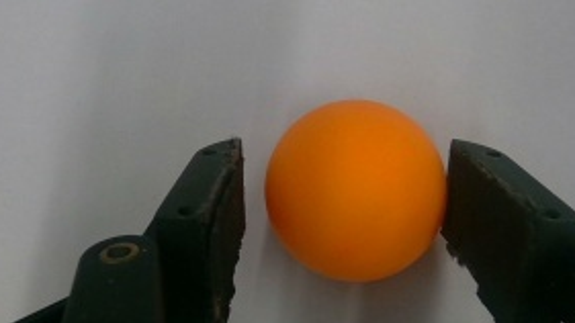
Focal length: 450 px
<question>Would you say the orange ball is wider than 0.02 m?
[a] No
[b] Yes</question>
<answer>b</answer>
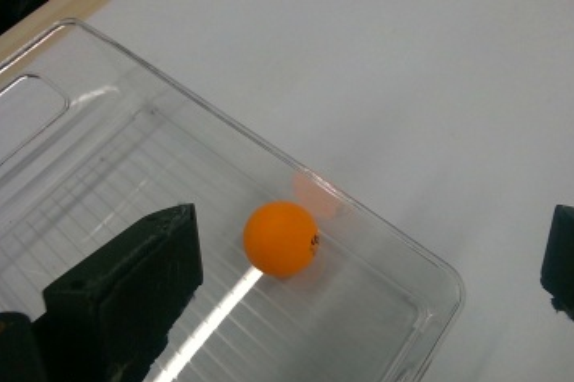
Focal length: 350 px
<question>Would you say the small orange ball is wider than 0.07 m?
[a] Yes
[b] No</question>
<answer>b</answer>
